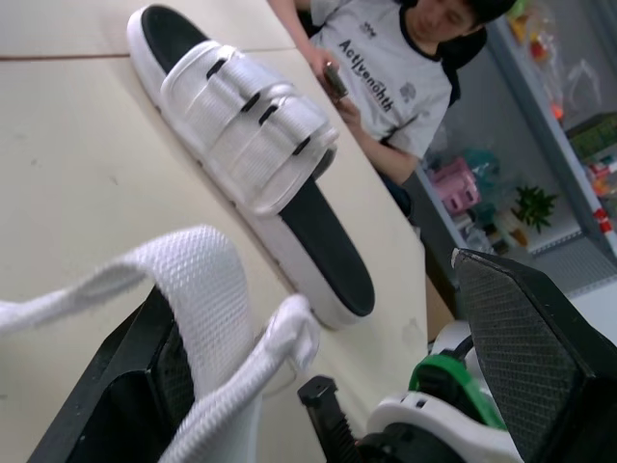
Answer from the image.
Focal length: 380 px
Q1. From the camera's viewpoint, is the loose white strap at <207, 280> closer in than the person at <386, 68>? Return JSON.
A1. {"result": true}

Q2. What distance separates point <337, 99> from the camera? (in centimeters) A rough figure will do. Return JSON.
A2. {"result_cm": 86}

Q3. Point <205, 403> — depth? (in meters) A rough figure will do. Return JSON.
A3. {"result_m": 0.06}

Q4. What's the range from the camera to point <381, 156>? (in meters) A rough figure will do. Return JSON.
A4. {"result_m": 1.05}

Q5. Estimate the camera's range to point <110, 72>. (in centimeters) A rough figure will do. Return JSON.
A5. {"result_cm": 22}

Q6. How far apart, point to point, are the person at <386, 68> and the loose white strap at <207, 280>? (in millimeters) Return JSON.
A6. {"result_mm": 1074}

